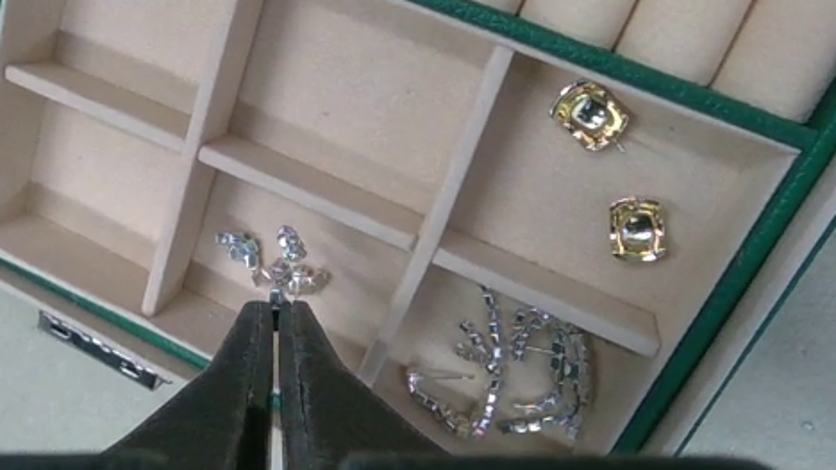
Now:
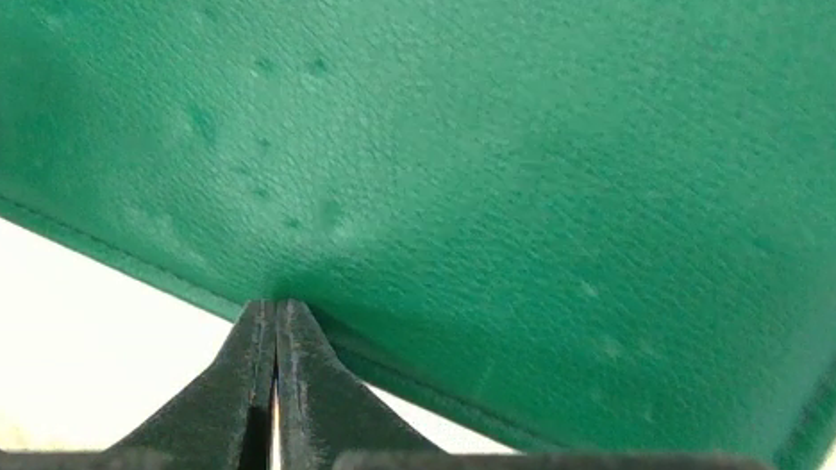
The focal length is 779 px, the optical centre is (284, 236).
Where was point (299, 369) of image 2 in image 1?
on the gripper
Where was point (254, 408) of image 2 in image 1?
on the gripper
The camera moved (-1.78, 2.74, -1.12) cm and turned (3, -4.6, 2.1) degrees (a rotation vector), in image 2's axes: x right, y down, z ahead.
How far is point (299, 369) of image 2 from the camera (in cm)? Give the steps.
In image 1: it moves with the camera, so can't triangulate
Estimated depth ≈ 10.5 cm
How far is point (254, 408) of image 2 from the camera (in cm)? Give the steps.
In image 1: it moves with the camera, so can't triangulate
Estimated depth ≈ 9.2 cm
